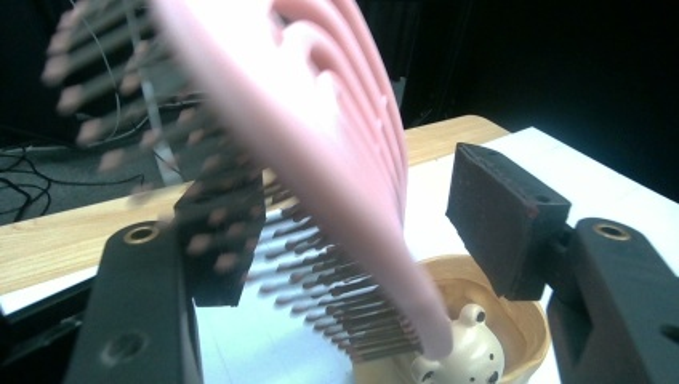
distance between the cup at x=514, y=320 and the point at x=639, y=124 = 1081 mm
closest between the cup at x=514, y=320 and the point at x=313, y=183 = the point at x=313, y=183
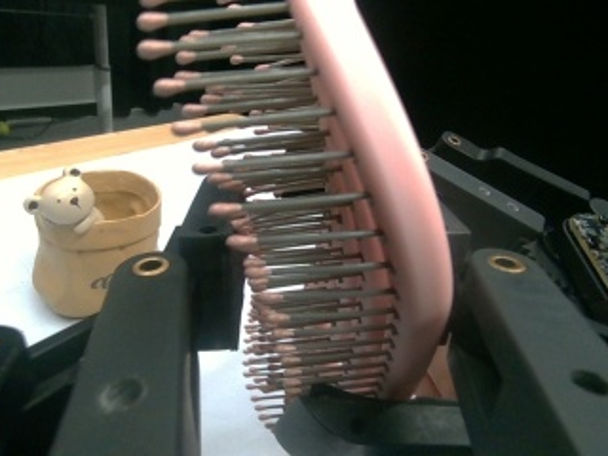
distance between the point at x=384, y=356 and the point at x=365, y=352 = 4 mm
closest between the point at x=143, y=225 and the pink brush at x=377, y=190 = the pink brush at x=377, y=190
